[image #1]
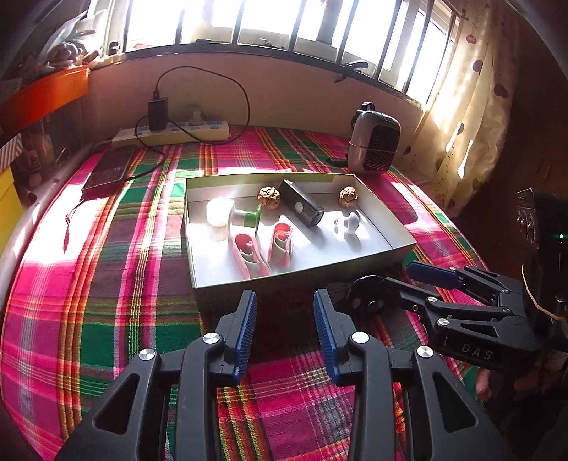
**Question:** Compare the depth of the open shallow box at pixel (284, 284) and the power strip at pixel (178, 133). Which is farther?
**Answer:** the power strip

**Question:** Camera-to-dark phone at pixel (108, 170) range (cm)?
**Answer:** 24.9 cm

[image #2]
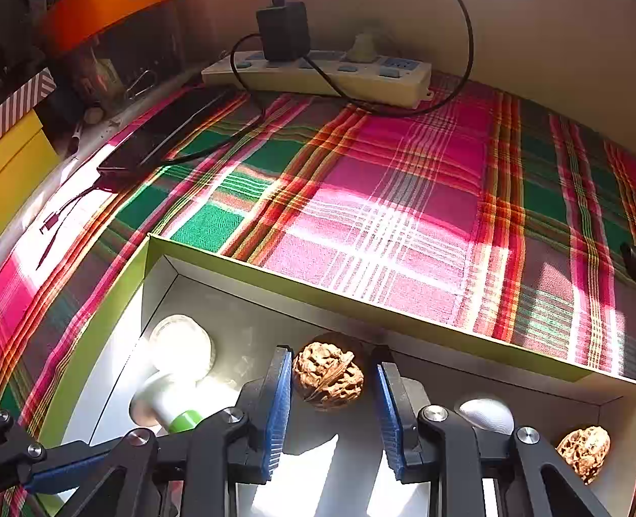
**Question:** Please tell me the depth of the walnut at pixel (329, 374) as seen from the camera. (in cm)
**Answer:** 10.2 cm

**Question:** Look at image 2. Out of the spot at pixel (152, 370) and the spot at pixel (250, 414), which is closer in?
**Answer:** the spot at pixel (250, 414)

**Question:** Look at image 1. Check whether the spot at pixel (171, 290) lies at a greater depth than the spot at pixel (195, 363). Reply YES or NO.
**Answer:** YES

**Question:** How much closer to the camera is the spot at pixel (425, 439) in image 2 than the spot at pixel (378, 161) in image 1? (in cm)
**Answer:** 31.8 cm

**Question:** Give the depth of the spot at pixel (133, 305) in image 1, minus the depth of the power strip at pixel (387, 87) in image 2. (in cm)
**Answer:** -9.3 cm

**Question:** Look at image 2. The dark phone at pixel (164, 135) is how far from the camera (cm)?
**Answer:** 24.3 cm

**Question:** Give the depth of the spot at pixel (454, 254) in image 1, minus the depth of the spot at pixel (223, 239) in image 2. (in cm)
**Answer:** 11.8 cm

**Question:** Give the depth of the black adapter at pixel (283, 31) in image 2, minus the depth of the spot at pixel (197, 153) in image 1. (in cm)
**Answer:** -8.6 cm

